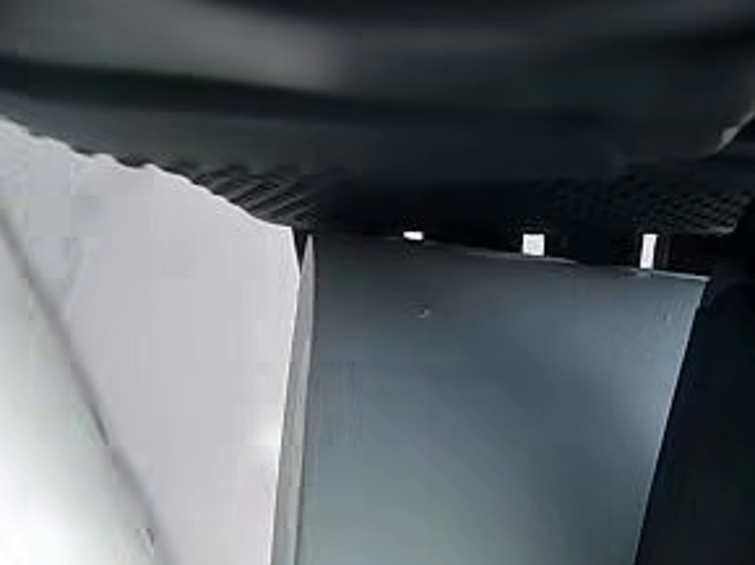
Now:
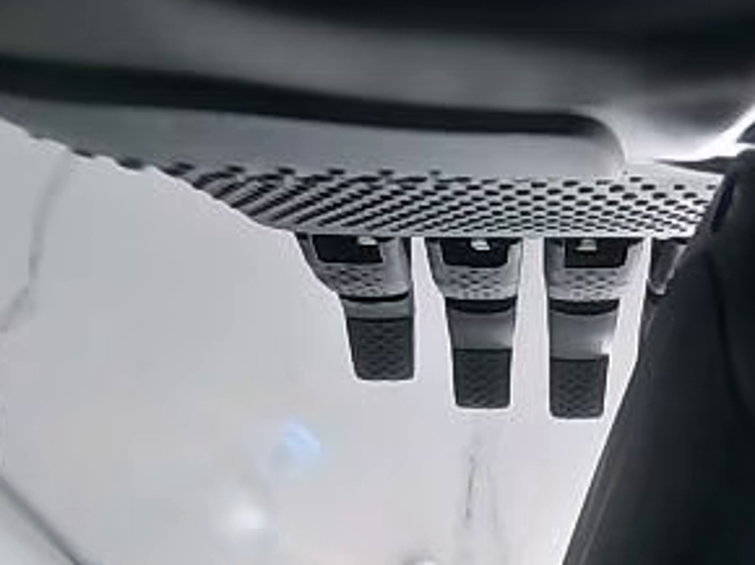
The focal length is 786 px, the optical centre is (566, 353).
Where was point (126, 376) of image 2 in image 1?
[183, 244]
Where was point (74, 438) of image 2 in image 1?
[116, 282]
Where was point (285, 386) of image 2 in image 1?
hidden
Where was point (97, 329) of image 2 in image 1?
[174, 193]
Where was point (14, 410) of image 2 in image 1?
[75, 237]
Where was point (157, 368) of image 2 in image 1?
[213, 247]
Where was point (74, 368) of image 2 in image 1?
[140, 220]
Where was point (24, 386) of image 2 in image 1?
[91, 220]
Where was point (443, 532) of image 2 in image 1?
hidden
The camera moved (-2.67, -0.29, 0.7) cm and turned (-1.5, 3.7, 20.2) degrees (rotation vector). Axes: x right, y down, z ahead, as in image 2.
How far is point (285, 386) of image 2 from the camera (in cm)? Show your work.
In image 1: hidden, so can't triangulate
Estimated depth ≈ 71.5 cm
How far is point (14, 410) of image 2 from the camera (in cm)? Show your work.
In image 1: (75, 237)
Lens distortion: small
With the camera's turn undone = (75, 237) rotated by (1.5, -3.7, -20.2) degrees = (-13, 405)
Shift in x = -13 - 14 = -27 px
Pixels from centre = -13 - 566 = -579 px
Depth = (focal length * move right - pixels from centre * move ahead) / shift = (786 * (-2.67) - (-579) * 0.7) / (-27) = (-2098.62 - (-405.3)) / (-27) = -1693.32 / (-27) = 62.7 cm
